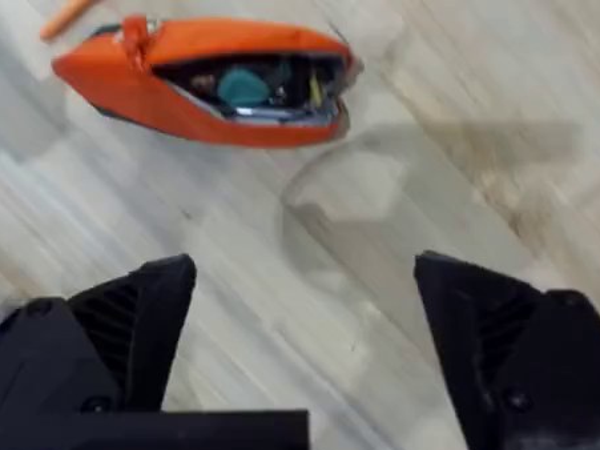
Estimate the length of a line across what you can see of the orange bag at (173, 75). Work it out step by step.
Physical size ≈ 22.3 cm
Opposite edges: (53, 65), (341, 91)
Size in pixels = √((341 − 53)² + (91 − 65)²) = 289 px
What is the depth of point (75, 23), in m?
0.432
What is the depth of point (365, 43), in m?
0.408
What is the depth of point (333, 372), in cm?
47.5
